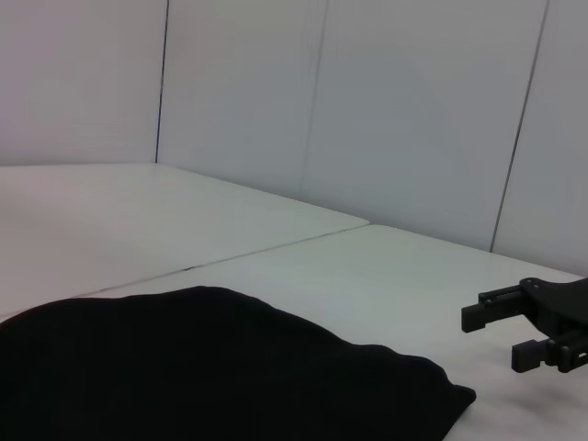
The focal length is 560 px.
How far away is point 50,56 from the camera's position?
3.289ft

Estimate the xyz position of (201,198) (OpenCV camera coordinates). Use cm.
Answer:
(-14.6, -4.2, 94.8)

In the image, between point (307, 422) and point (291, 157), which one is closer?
point (307, 422)

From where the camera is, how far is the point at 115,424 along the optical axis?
32.5 centimetres

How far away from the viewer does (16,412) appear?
326 millimetres

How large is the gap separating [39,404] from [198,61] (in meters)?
0.902

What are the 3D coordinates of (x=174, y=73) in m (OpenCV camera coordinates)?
(-0.234, -0.309, 1.161)

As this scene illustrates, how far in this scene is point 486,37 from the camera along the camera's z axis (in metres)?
0.837

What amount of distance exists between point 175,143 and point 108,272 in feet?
2.177

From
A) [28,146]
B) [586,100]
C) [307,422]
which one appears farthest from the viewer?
[28,146]

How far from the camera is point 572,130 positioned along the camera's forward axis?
792 millimetres

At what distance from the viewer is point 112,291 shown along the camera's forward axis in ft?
1.705

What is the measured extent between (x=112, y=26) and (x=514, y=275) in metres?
0.836

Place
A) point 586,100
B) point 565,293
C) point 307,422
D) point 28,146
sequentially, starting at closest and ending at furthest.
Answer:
1. point 307,422
2. point 565,293
3. point 586,100
4. point 28,146

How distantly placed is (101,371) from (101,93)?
32.52 inches

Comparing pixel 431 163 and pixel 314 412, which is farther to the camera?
pixel 431 163

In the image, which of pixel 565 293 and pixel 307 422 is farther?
pixel 565 293

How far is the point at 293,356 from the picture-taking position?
0.429 meters

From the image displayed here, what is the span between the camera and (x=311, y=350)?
44.1cm

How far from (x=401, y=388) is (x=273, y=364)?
9.2cm

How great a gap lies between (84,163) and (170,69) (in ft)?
0.857

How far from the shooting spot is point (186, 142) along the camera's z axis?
3.848ft

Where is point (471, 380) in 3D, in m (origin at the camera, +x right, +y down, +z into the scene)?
(0.143, 0.123, 0.439)
